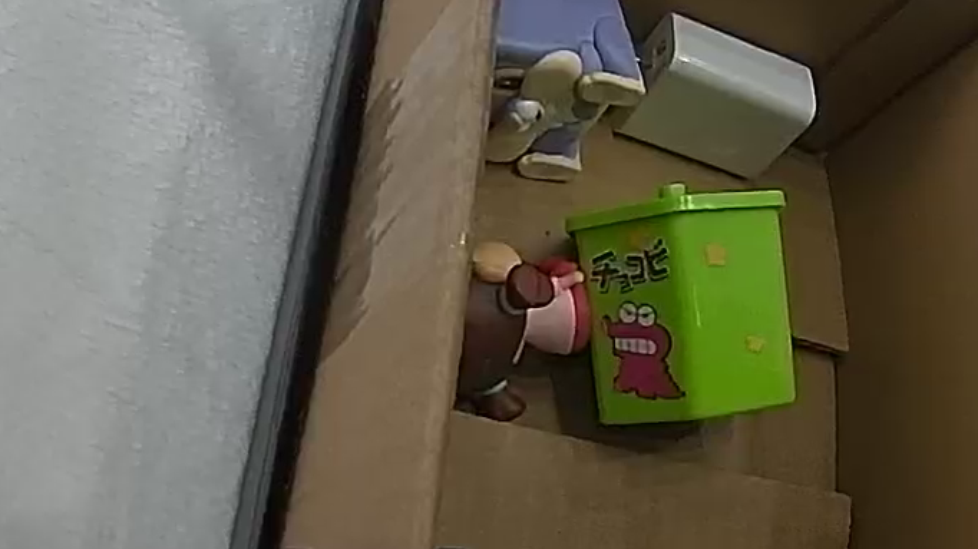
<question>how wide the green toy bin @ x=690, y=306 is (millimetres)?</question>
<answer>44</answer>
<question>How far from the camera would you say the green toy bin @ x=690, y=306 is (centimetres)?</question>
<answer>21.9</answer>
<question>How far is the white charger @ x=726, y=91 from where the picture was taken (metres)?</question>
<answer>0.263</answer>
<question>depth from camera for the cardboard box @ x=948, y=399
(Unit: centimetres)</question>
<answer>23.7</answer>
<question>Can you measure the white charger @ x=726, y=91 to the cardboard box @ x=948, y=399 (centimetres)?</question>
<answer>9.7</answer>
